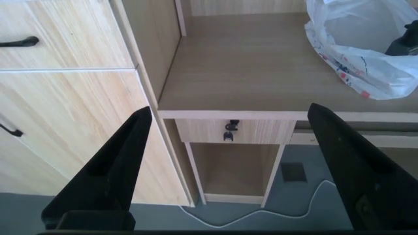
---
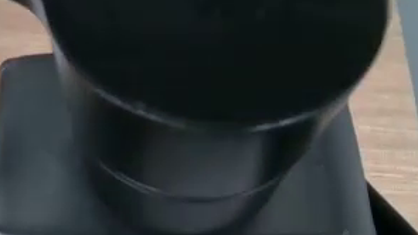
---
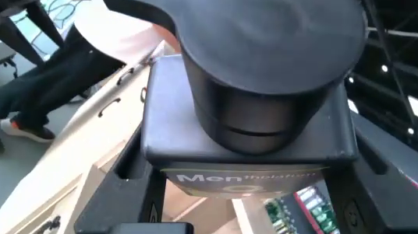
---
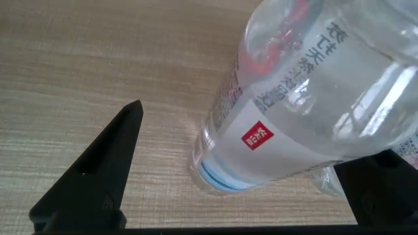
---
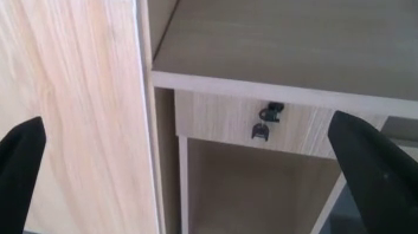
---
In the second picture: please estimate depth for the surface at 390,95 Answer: 0.542 m
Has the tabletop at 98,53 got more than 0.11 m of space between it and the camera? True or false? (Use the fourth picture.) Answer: true
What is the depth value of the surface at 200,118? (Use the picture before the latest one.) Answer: 0.222 m
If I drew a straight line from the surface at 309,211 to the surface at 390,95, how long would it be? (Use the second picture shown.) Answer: 0.497 m
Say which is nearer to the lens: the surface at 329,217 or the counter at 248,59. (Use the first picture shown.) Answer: the counter at 248,59
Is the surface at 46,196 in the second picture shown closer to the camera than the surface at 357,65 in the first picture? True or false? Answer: true
